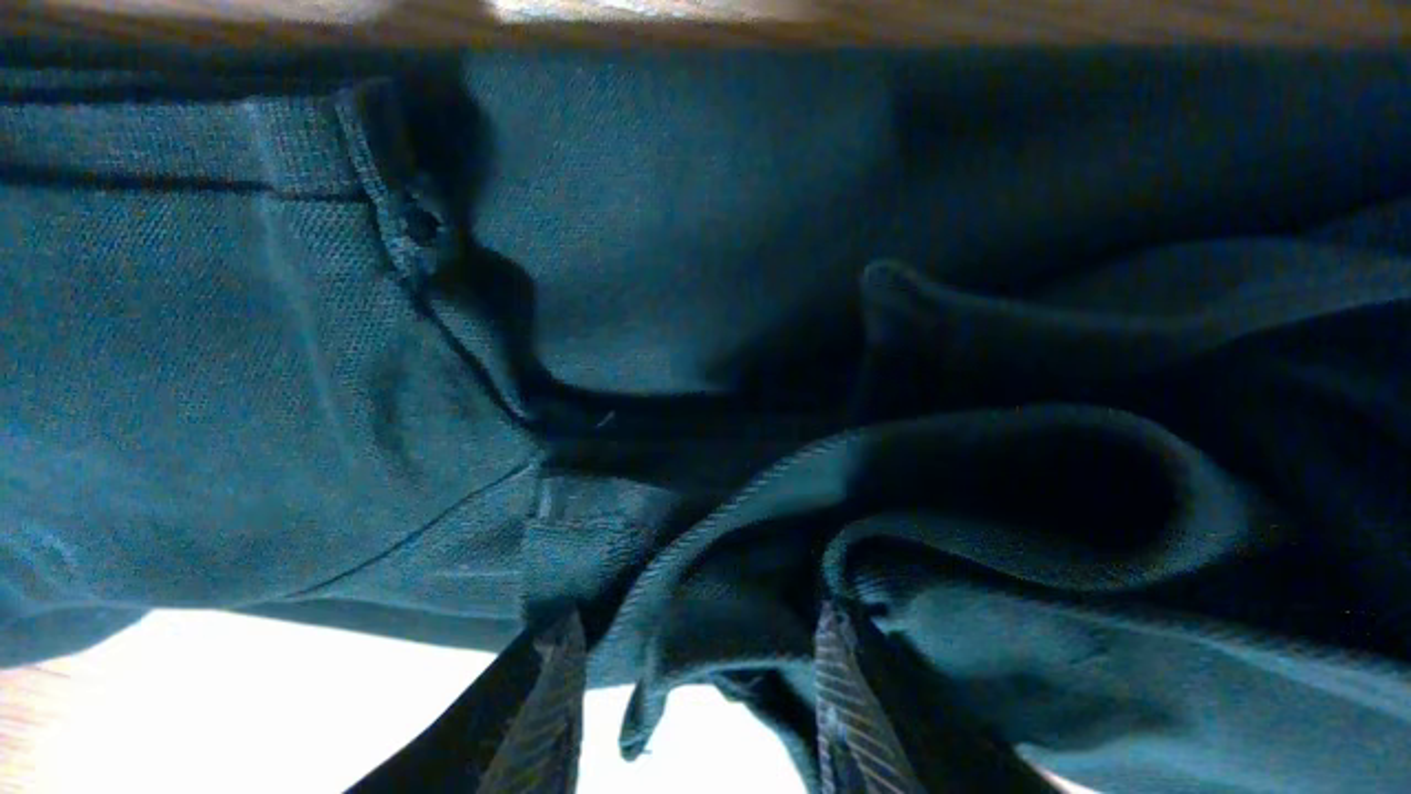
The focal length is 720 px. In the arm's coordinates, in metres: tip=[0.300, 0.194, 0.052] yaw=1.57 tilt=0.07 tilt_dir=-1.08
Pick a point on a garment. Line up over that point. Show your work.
Garment: at (688, 342)
Spot straight below the gripper: (707, 550)
Offset right in the picture ~ -0.005 m
Offset up in the picture ~ 0.025 m
Picture right, in the arm's axes = (cos(yaw), sin(yaw)) = (cos(1.57), sin(1.57)) = (0.001, 1.000)
Picture up, in the arm's axes = (-sin(yaw), cos(yaw)) = (-1.000, 0.001)
Move = offset right * picture right + offset up * picture up = -0.005 * (0.001, 1.000) + 0.025 * (-1.000, 0.001) = (-0.025, -0.005) m
Goal = tip + move = (0.300, 0.194) + (-0.025, -0.005) = (0.275, 0.189) m
Length of the move = sqrt((-0.025)**2 + (-0.005)**2) = 0.025 m
Lined up before moving (within 0.02 m)? 0.025 >= 0.02, so no
